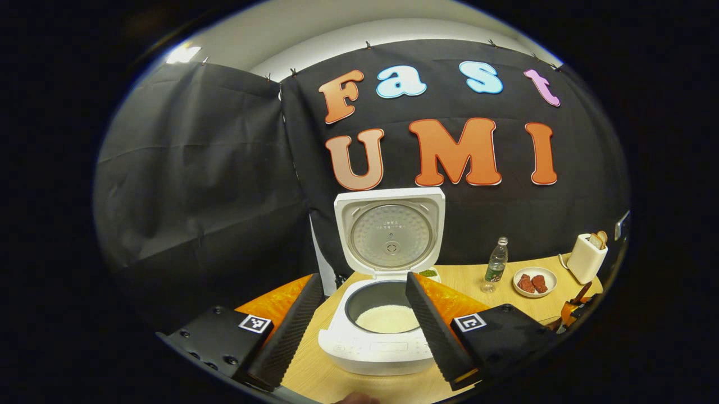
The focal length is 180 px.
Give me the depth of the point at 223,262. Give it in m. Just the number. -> 0.519
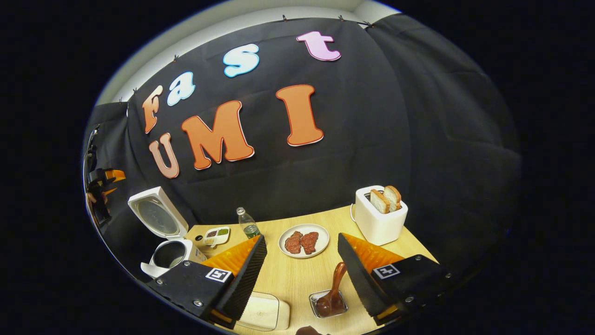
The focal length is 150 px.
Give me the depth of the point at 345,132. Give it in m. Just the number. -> 0.623
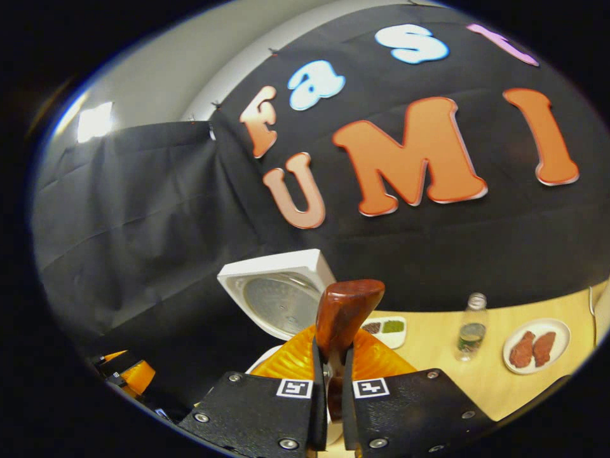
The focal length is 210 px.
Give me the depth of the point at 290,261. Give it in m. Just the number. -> 0.279
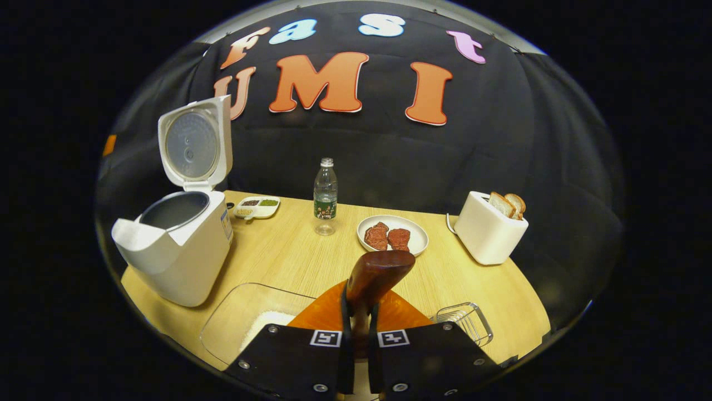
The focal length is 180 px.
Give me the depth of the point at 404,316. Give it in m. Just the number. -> 0.087
